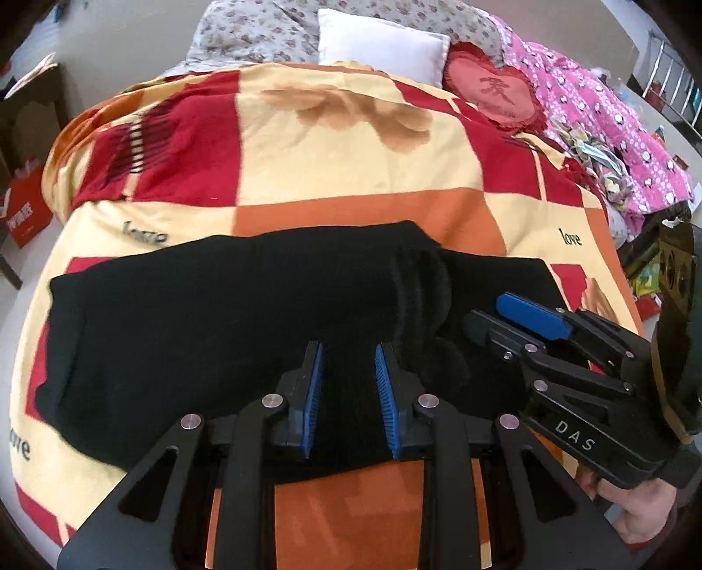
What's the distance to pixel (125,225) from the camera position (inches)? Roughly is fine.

7 in

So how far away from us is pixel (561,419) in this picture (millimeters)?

70 mm

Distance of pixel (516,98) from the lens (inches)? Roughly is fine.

24 in

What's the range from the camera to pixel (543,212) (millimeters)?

287 mm

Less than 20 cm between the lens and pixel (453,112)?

nope

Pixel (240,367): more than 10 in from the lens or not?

nope

